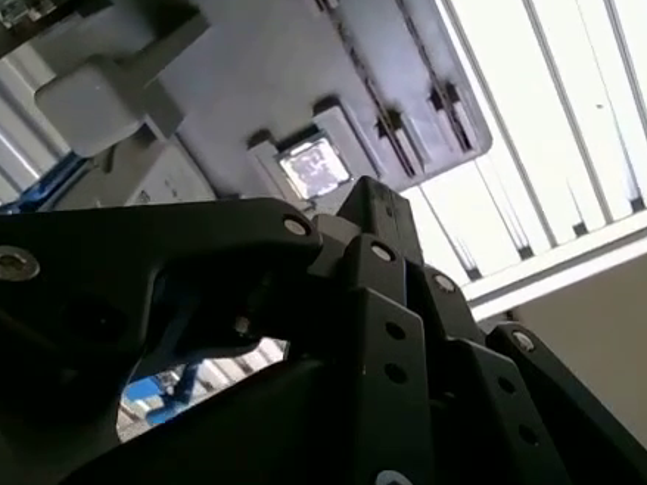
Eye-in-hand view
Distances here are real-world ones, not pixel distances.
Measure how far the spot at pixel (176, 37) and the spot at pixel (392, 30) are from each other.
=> Around 4.6 in, point to point.
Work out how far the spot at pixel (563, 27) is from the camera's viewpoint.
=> It's roughly 12.6 in from the lens.
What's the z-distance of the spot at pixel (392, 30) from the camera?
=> Depth: 12.6 in.
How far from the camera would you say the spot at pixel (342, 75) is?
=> It's roughly 13.2 in from the lens.
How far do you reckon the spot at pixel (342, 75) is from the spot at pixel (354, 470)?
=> Around 11.7 in.
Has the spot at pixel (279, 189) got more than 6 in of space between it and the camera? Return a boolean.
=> true
